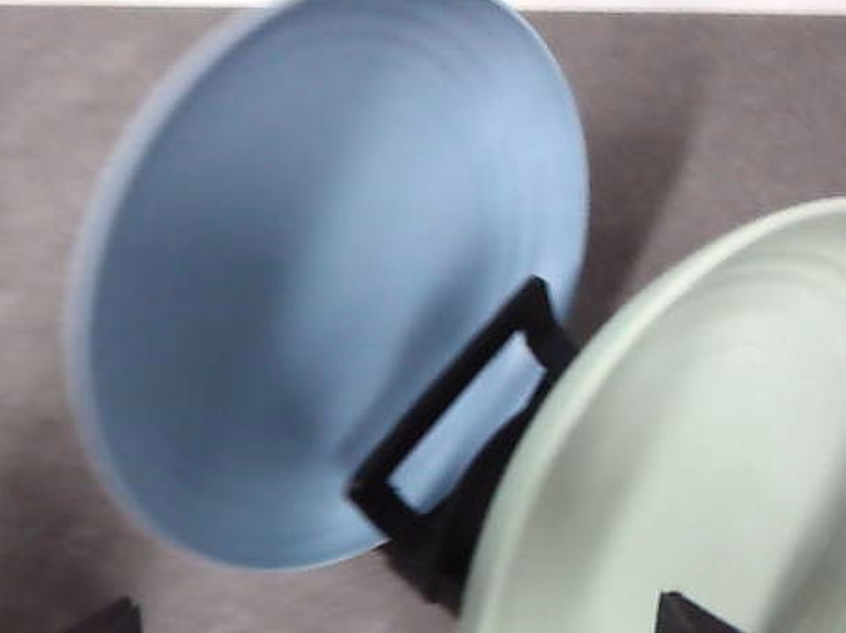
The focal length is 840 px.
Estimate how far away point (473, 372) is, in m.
0.303
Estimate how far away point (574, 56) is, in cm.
44.8
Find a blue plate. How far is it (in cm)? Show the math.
Position in the image: (352, 172)
Opposite edges: (120, 500), (510, 11)
Apparent size = sqrt((510 - 120)^2 + (500 - 11)^2) = 625 px
True size ≈ 18.5 cm
Depth = focal length * true size / apparent size = 840 * 18.5 / 625 = 24.9 cm
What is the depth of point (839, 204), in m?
0.192
